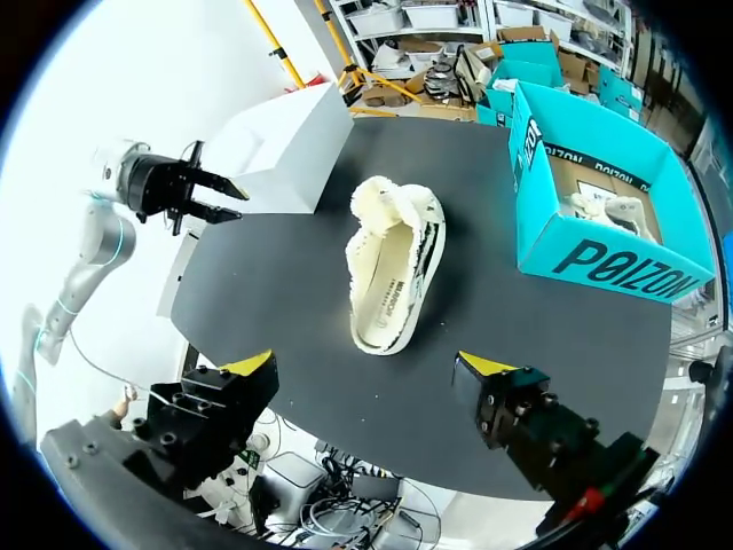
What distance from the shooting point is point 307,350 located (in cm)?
36.6

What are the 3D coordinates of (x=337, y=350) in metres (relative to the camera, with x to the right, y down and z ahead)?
(-0.046, 0.117, 0.352)

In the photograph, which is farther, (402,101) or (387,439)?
(402,101)

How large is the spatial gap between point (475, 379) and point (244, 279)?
0.49m

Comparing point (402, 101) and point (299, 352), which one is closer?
point (299, 352)

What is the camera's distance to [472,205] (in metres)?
0.36

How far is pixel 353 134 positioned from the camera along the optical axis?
524mm

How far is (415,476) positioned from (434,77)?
77.16 inches

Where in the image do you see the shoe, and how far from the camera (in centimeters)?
(395,269), 34.0 centimeters

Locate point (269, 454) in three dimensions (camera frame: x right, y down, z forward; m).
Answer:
(-0.569, 1.057, 1.026)

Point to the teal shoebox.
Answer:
(596,258)

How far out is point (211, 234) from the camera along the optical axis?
57.2 cm

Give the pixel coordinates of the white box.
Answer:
(288,142)

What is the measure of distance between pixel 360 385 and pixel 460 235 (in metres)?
0.27

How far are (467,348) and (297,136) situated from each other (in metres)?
0.44

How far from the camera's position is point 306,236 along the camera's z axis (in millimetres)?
448

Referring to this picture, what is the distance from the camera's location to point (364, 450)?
0.28 meters

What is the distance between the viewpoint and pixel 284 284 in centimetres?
42.5

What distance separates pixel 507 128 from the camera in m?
0.40

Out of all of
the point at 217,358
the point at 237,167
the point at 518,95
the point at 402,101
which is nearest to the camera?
the point at 518,95
